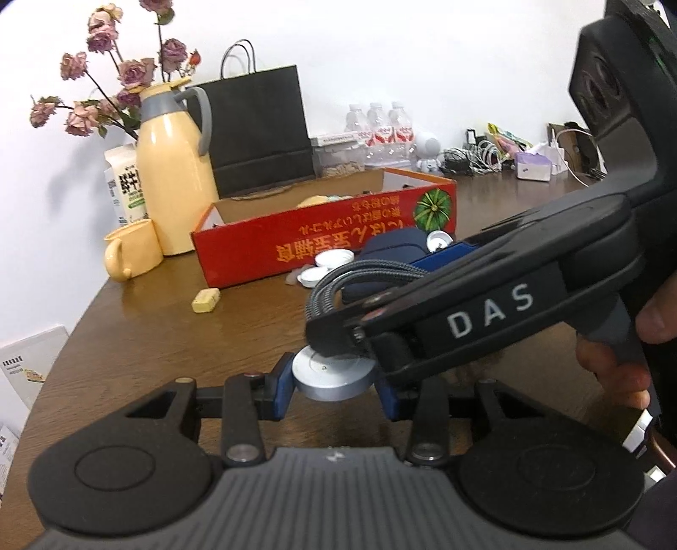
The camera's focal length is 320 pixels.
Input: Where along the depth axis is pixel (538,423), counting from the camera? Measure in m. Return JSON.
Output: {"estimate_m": 0.061}
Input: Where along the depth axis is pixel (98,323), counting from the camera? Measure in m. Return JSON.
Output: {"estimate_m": 0.322}
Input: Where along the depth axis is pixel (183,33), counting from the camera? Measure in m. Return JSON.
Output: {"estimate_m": 0.529}
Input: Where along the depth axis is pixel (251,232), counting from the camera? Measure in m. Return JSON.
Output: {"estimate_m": 0.329}
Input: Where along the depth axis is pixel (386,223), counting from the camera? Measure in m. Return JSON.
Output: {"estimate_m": 0.369}
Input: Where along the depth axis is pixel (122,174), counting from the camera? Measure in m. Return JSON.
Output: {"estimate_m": 0.483}
